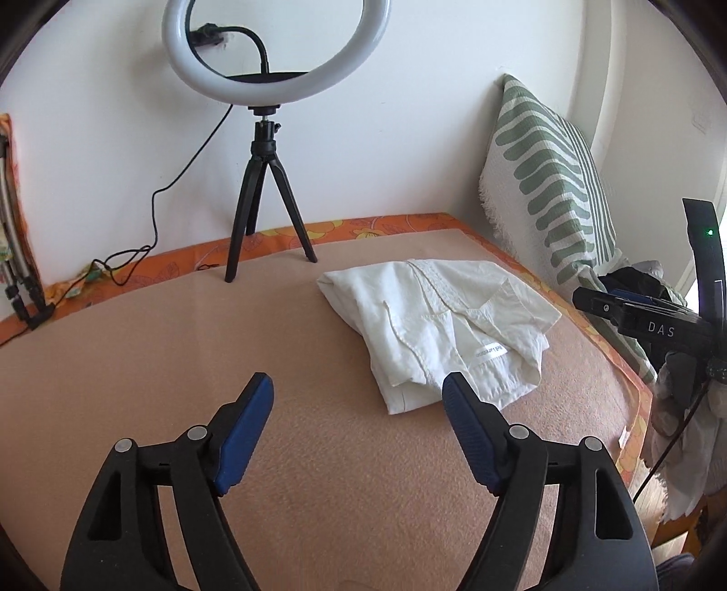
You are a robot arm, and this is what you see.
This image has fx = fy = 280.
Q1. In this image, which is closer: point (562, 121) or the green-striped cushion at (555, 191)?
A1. green-striped cushion at (555, 191)

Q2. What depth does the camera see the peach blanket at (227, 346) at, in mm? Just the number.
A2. 261

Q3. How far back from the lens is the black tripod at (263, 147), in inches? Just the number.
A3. 11.1

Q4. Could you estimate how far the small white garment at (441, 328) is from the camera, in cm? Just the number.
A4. 27.6

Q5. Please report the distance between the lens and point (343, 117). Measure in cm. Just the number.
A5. 38.5

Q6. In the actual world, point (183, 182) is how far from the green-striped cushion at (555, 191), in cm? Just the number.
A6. 69.7

